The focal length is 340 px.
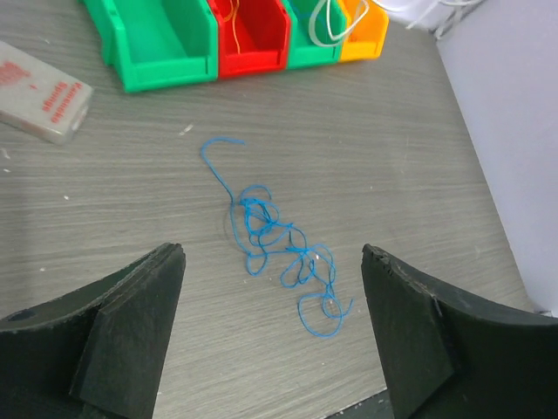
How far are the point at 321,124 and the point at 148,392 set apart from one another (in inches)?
19.68

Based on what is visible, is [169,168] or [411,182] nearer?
[169,168]

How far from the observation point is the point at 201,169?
0.423 meters

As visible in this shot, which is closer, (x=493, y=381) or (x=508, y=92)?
(x=493, y=381)

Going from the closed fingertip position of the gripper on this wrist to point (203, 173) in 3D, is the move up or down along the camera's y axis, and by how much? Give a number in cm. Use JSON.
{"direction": "up", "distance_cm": 6.5}

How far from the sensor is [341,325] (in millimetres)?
455

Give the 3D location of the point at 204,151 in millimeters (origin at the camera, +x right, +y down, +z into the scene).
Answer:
(-95, -76, 433)

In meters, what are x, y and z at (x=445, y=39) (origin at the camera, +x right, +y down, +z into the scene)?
(0.429, -0.443, 0.874)

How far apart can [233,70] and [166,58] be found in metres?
0.087

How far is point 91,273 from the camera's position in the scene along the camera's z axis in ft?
1.084

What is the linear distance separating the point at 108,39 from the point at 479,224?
709 mm

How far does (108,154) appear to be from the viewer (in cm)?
37.3

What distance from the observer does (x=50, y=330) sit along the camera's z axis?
0.201 ft

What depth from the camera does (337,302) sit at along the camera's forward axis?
46.3 cm

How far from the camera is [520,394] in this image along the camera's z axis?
5.8 centimetres

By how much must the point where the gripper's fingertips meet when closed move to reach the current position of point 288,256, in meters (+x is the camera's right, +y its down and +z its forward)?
(0.014, 0.040, 0.297)

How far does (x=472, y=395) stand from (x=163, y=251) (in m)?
0.105

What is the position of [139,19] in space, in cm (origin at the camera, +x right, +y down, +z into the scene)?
(-18.3, -25.1, 44.3)

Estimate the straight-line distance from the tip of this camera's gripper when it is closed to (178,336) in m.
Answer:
0.252

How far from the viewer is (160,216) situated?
0.380 m

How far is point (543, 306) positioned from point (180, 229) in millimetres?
778

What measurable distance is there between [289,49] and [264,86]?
0.211 ft

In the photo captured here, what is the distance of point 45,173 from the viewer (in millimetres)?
337

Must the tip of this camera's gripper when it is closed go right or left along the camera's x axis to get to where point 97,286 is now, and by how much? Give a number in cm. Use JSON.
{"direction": "left", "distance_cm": 4.7}

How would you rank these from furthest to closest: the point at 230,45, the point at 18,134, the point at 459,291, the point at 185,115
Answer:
the point at 230,45 → the point at 185,115 → the point at 18,134 → the point at 459,291

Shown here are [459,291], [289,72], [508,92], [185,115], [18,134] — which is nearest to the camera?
[459,291]

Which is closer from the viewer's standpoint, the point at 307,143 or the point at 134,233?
the point at 134,233
